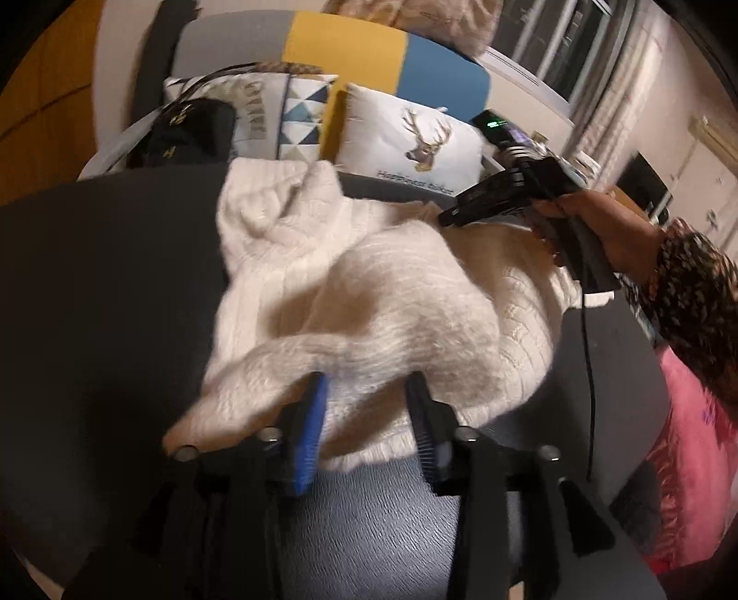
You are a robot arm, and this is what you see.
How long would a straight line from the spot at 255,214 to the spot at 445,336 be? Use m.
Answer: 0.225 m
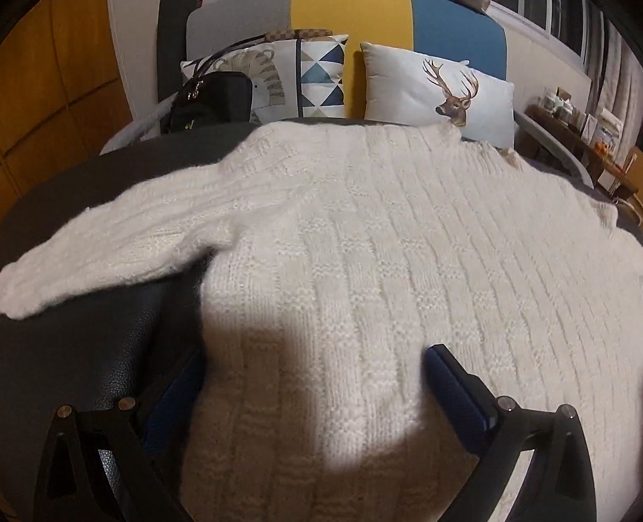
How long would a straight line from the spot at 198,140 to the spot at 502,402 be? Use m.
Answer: 0.383 m
